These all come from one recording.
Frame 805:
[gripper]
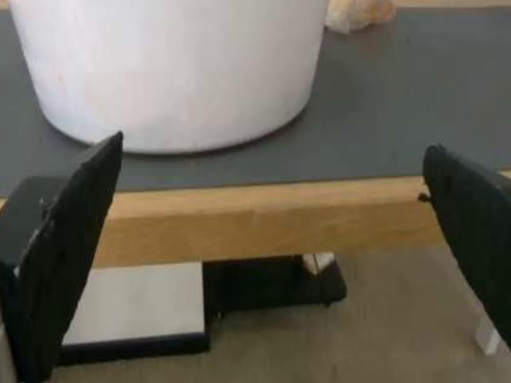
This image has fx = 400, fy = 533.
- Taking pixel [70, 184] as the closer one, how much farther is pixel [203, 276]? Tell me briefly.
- 0.990 meters farther.
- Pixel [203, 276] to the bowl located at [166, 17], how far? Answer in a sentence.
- That's roughly 0.940 meters.
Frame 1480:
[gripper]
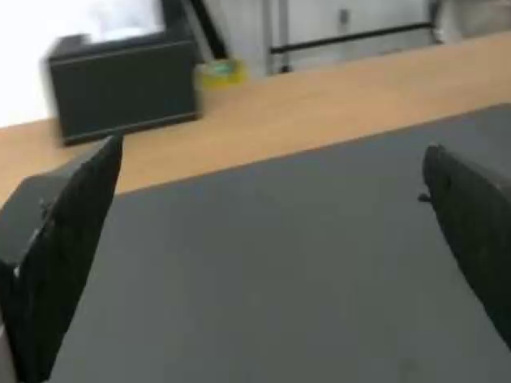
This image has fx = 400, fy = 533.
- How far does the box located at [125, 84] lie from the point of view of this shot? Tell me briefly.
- Depth: 0.529 meters.
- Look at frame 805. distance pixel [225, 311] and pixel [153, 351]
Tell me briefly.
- Somewhere around 0.223 meters.
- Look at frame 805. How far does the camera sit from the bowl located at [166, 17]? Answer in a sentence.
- The camera is 0.186 meters from the bowl located at [166, 17].
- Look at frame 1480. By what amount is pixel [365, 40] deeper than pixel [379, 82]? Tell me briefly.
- Around 2.435 meters deeper.
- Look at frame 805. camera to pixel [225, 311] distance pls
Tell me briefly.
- About 1.204 meters from the camera.
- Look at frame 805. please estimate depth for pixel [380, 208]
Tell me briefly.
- Depth: 0.213 meters.
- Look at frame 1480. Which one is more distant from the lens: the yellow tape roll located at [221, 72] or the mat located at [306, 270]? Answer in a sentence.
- I think the yellow tape roll.
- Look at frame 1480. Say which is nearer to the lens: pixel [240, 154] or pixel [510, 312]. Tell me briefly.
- Pixel [510, 312], it seems.
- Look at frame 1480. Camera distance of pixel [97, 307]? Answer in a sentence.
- The camera is 0.310 meters from pixel [97, 307].
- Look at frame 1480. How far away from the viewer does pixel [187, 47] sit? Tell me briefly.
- Depth: 0.534 meters.
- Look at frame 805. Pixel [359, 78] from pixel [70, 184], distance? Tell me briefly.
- Around 0.289 meters.
